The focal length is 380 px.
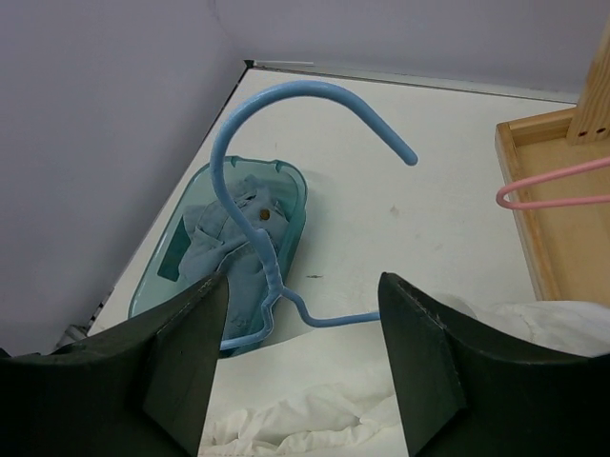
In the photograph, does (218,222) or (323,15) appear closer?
(218,222)

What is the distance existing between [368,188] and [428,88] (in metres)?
0.23

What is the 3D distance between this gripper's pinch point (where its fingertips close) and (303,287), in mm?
479

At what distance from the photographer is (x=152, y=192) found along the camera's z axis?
2.807ft

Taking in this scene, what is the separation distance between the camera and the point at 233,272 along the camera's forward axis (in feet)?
1.86

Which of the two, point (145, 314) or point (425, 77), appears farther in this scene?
point (425, 77)

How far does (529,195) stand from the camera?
542 mm

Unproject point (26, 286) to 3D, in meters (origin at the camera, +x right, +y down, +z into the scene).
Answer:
(-0.510, 0.108, 0.682)

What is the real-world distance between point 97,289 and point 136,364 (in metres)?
0.85

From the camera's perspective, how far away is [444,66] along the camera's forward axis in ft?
2.28

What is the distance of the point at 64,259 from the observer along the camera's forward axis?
2.392 feet

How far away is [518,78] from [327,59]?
384 mm

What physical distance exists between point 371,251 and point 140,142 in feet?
1.77

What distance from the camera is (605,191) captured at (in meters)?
0.51

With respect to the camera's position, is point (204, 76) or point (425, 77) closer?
point (425, 77)

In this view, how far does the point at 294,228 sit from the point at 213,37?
1.837 ft

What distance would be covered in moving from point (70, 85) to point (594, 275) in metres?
0.86

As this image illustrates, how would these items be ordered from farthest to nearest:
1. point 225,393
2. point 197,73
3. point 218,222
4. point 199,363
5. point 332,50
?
point 197,73, point 332,50, point 218,222, point 225,393, point 199,363

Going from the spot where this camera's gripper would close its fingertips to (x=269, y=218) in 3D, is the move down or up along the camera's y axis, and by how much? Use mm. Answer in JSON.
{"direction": "up", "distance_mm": 33}

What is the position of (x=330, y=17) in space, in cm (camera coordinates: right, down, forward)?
(5.2, -40.2, 71.2)

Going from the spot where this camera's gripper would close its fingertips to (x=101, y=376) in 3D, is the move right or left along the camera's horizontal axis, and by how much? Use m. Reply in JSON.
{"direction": "left", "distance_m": 0.030}

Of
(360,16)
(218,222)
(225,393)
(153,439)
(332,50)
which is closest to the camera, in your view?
(153,439)

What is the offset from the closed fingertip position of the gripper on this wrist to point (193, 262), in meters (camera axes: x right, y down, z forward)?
(-0.168, 0.036, 0.433)

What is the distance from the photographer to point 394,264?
58.3 cm

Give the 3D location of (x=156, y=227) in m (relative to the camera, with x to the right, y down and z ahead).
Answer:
(-0.318, -0.001, 0.814)

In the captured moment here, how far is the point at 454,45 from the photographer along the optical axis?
644 millimetres

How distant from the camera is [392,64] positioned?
750mm
